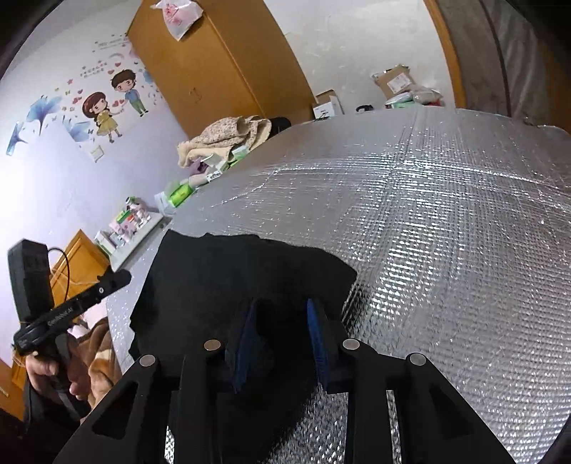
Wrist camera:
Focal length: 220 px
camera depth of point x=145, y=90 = 110.4 cm
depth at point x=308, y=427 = 10.6 cm
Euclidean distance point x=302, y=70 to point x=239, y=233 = 148.4 cm
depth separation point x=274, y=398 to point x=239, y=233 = 17.9 cm
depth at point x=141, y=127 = 118.6 cm
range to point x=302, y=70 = 116.4 cm
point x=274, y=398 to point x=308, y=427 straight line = 3.1 cm
